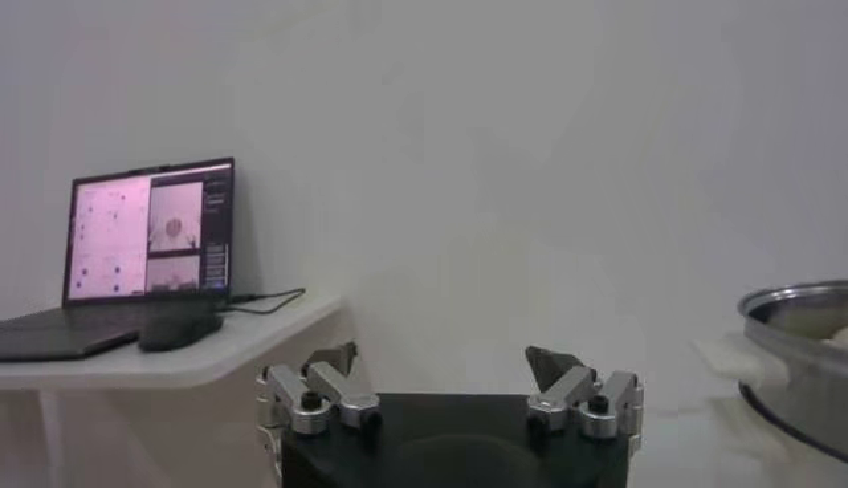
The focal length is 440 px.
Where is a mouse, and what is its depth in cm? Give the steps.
Position in the image: (175, 333)
Opposite edges: (140, 340), (221, 323)
Size in pixels = √((221 − 140)² + (340 − 323)²) = 83 px
Physical size ≈ 9.5 cm
Depth = focal length × physical size / size in pixels = 440 × 9.5 / 83 = 50.4 cm
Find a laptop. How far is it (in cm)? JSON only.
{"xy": [149, 267], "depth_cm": 77.1}
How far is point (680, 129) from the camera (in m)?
0.606
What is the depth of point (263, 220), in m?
0.773
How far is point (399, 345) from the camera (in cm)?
72.3
